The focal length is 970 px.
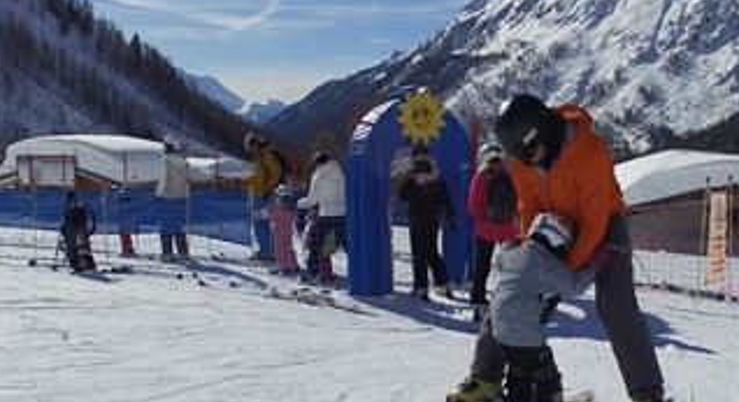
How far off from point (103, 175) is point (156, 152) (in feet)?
17.4

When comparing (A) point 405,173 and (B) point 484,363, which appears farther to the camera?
(A) point 405,173

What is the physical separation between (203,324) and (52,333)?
4.27ft

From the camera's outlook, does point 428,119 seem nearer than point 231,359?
No

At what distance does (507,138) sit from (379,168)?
23.0ft

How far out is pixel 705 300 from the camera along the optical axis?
14.7 metres

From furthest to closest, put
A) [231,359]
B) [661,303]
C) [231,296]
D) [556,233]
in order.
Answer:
[661,303] > [231,296] > [231,359] > [556,233]

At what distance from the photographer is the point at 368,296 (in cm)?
1159

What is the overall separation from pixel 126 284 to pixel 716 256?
10.1 m

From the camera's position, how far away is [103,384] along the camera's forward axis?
602 cm

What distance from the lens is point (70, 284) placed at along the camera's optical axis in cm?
1232

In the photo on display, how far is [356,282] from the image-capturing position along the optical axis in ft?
38.3

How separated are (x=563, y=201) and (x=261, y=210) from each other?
41.1 ft

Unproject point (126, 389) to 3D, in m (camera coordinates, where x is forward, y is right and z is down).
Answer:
(5.91, -1.43, 1.12)

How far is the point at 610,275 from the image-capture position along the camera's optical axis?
4.59 meters

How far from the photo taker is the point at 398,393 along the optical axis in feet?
19.3

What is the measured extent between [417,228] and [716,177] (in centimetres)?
2704

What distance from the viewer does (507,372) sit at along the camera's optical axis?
522 cm

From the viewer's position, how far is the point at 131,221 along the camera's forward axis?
718 inches

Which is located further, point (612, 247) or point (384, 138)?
point (384, 138)

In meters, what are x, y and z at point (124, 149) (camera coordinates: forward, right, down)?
(63.16, -15.26, -3.18)

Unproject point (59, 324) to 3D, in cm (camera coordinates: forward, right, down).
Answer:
(854, -261, 105)

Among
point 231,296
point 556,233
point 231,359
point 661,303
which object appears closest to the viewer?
point 556,233
